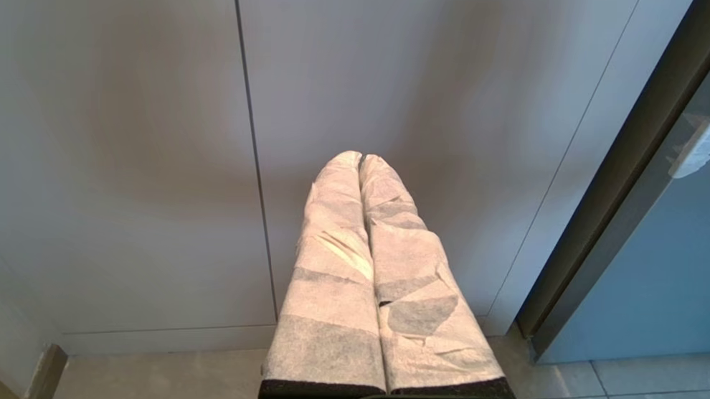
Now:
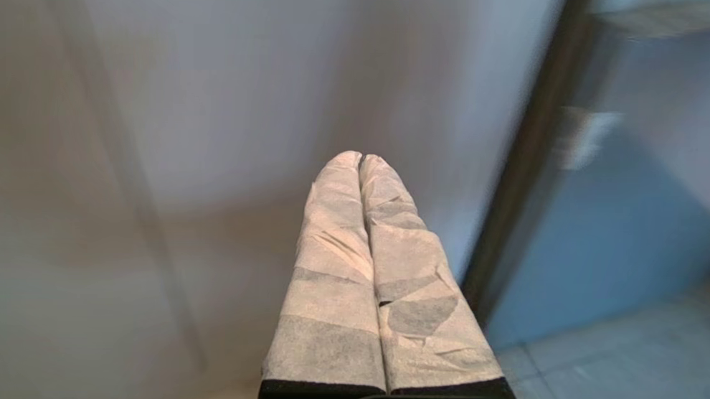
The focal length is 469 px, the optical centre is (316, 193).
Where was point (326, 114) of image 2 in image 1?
[427, 96]
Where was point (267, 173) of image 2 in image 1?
[363, 146]
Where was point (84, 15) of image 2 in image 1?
out of view
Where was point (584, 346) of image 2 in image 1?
[660, 377]
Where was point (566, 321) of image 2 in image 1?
[643, 346]
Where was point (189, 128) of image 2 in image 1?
[302, 95]
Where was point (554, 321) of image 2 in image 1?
[630, 344]
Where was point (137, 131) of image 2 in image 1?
[258, 92]
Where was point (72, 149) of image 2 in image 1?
[203, 102]
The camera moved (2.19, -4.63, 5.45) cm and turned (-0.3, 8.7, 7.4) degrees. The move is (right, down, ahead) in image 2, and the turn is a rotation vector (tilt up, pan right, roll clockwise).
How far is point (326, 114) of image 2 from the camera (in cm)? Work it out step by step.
In image 1: (427, 96)
Lens distortion: small
Corrected for the turn = (427, 96) rotated by (0.3, -8.7, -7.4) degrees = (341, 87)
Shift in y = 87 - 114 = -27 px
Pixels from centre = 87 - 193 = -106 px
Depth = (focal length * move down - pixels from centre * move ahead) / shift = (469 * (-4.63) - (-106) * 5.45) / (-27) = (-2171.47 - (-577.7)) / (-27) = -1593.77 / (-27) = 59.0 cm
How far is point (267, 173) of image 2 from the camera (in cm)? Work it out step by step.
In image 1: (363, 146)
Lens distortion: small
Corrected for the turn = (363, 146) rotated by (0.3, -8.7, -7.4) degrees = (285, 143)
Shift in y = 143 - 173 = -30 px
Pixels from centre = 143 - 193 = -50 px
Depth = (focal length * move down - pixels from centre * move ahead) / shift = (469 * (-4.63) - (-50) * 5.45) / (-30) = (-2171.47 - (-272.5)) / (-30) = -1898.97 / (-30) = 63.3 cm
